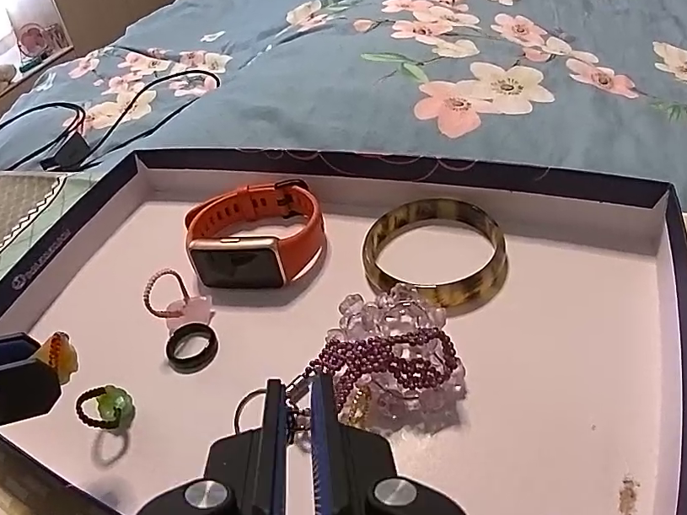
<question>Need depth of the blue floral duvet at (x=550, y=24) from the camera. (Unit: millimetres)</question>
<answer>approx. 610 mm</answer>
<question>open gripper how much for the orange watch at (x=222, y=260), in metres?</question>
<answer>approx. 0.061 m</answer>
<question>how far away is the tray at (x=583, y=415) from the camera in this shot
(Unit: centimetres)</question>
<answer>approx. 14.9 cm</answer>
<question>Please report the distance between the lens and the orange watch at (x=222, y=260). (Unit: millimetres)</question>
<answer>approx. 225 mm</answer>
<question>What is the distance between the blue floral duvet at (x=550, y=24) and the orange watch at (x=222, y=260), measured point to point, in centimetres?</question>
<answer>approx. 64.9 cm</answer>
